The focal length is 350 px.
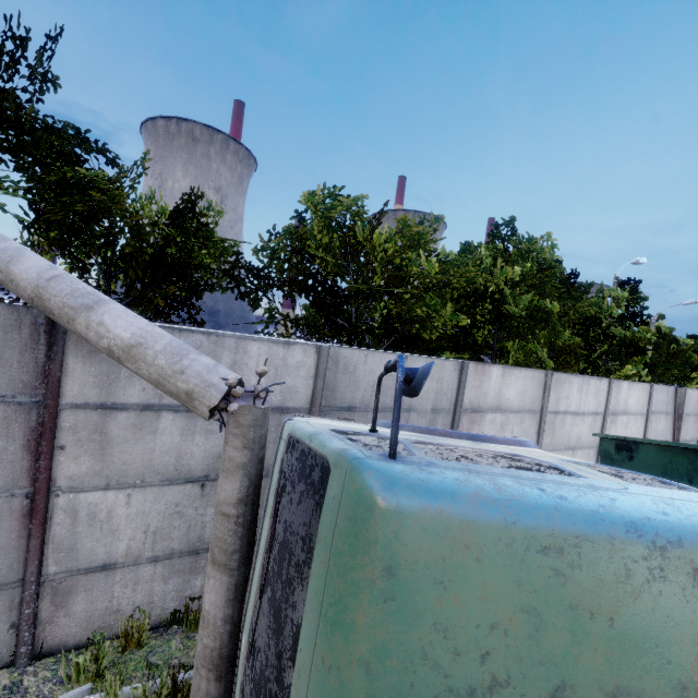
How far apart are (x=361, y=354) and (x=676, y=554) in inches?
169

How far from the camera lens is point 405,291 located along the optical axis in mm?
8273

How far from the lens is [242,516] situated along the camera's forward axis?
3123 mm

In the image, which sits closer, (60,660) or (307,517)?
(307,517)

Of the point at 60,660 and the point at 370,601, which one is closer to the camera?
the point at 370,601

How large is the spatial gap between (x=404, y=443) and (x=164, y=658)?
4.36 meters

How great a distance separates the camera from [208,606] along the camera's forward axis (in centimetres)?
313

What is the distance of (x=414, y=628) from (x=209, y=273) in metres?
11.6

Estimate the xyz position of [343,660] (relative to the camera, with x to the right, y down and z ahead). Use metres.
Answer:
(-0.02, 1.02, 1.14)

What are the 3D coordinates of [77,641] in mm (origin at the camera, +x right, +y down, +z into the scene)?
(-3029, 3273, 3900)

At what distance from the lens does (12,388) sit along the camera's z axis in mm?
3477

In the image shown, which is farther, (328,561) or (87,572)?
(87,572)

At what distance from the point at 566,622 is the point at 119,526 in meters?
4.49

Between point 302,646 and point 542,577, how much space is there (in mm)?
932

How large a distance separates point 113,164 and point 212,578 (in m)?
9.89

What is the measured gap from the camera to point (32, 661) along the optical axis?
3713mm

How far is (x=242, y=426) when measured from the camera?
3105 mm

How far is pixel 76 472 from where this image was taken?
145 inches

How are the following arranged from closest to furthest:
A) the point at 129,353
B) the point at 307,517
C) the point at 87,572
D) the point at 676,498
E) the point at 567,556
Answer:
1. the point at 567,556
2. the point at 676,498
3. the point at 307,517
4. the point at 129,353
5. the point at 87,572

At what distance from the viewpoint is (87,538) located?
3805 millimetres

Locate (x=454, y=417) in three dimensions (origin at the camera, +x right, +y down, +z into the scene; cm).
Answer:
(192, 124, 637)

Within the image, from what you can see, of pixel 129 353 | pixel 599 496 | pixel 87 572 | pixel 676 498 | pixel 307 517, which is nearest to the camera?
pixel 599 496

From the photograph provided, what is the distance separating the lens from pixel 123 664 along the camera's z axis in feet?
11.3
